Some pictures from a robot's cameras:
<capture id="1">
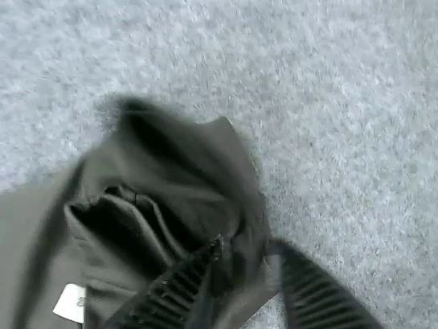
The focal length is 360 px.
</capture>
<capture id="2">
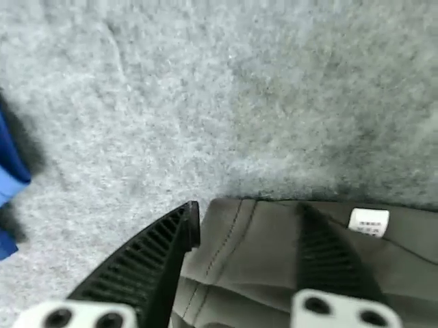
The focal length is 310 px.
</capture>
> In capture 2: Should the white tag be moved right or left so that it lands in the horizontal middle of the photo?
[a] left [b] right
a
